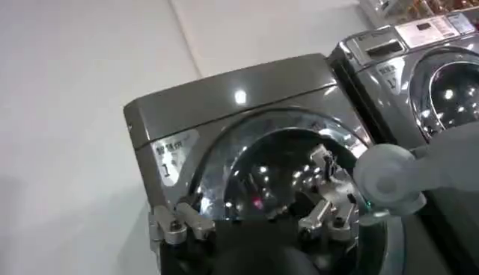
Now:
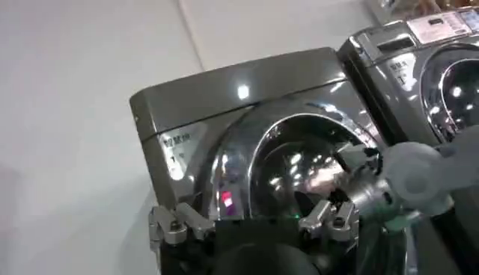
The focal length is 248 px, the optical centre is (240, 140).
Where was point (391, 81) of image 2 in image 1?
[381, 85]
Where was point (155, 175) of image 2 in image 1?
[149, 181]
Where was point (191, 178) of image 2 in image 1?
[185, 183]
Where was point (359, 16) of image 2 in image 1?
[355, 19]
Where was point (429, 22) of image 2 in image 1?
[418, 26]
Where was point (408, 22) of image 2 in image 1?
[396, 26]
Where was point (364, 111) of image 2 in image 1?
[354, 116]
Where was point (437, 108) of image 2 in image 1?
[427, 112]
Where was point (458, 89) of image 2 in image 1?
[450, 91]
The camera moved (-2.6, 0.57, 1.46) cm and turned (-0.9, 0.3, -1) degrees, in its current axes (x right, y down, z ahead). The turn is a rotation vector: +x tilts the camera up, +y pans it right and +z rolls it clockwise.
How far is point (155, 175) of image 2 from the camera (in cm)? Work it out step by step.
Match in image 1: (149, 181)
Lens distortion: small
Without the rotation = (149, 181) rotated by (0.9, -0.3, 1) degrees = (147, 175)
Shift in x = 147 − 155 = -8 px, too small to triangulate
Depth by eye ≈ 58.4 cm
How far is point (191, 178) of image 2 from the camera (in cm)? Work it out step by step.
Match in image 1: (185, 183)
Lens distortion: small
Without the rotation = (185, 183) rotated by (0.9, -0.3, 1) degrees = (183, 178)
Shift in x = 183 − 191 = -8 px, too small to triangulate
Depth by eye ≈ 57.7 cm
